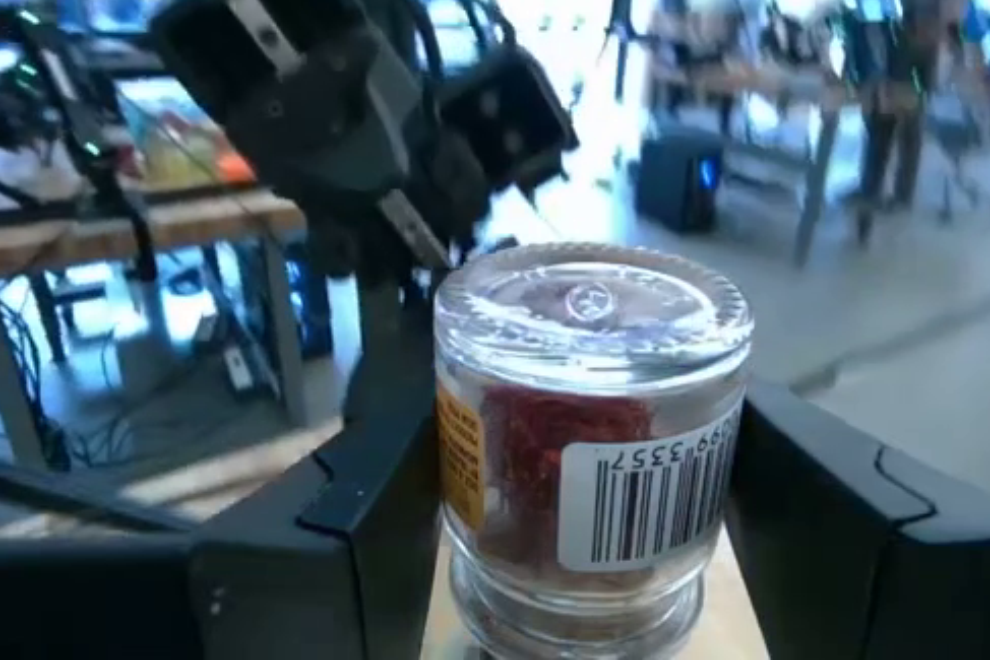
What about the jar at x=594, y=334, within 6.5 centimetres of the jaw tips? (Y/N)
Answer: Y
